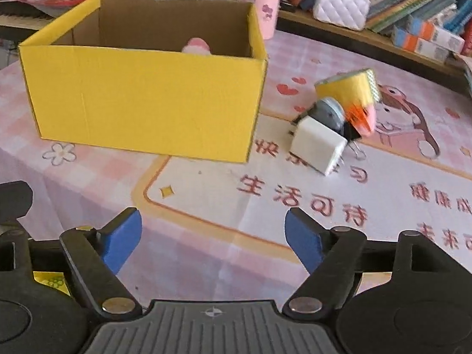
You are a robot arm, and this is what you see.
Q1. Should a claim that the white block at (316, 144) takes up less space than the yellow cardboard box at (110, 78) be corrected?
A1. no

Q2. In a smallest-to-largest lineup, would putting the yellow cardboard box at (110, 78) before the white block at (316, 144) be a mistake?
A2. yes

